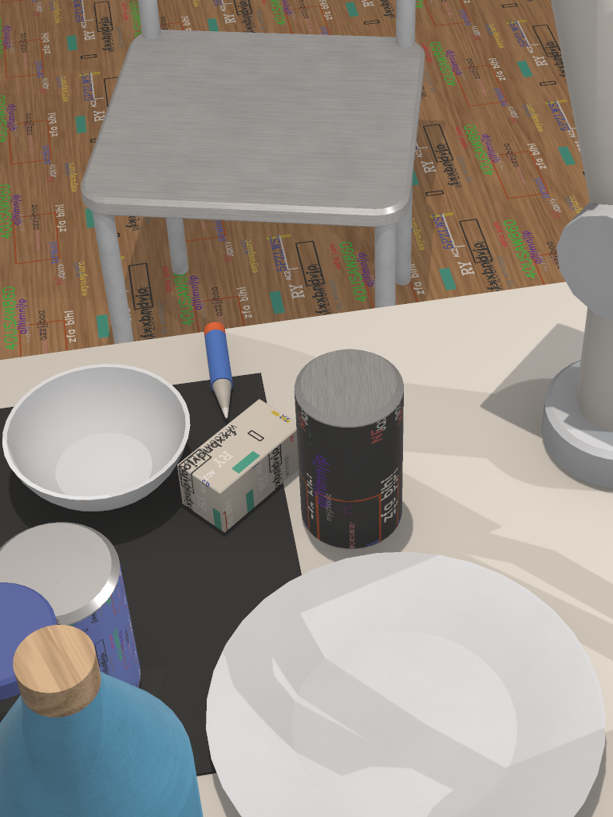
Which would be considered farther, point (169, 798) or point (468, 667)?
point (468, 667)

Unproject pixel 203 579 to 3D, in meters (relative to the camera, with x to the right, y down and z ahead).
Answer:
(-0.065, 0.109, 0.973)

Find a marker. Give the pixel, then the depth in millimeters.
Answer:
[219, 364], 1088 millimeters

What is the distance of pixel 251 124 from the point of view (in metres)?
2.13

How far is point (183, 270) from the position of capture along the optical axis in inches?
102.93

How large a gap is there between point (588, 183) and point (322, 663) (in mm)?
325

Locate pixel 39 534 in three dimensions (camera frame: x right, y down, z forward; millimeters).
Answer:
(-150, 70, 861)

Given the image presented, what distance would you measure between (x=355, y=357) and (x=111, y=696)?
1.304ft

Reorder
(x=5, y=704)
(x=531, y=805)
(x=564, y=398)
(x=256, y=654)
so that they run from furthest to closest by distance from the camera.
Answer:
(x=564, y=398) > (x=256, y=654) > (x=531, y=805) > (x=5, y=704)

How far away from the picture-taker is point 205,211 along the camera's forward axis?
2.02 metres

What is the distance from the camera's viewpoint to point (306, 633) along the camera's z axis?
92.9cm

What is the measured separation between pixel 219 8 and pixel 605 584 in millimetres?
2469

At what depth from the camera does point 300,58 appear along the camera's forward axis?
2.24 metres

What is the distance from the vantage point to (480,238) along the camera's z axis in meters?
2.66

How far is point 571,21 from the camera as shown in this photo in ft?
2.71

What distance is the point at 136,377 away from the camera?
3.444 ft

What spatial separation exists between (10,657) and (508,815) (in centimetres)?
28.7

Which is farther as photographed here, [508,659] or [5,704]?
[508,659]

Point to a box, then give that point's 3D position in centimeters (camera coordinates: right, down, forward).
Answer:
(239, 465), at (-4.3, 3.7, 98.7)
